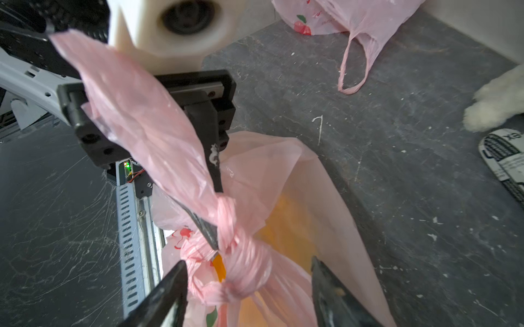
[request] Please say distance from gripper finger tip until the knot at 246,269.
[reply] 0.4 centimeters
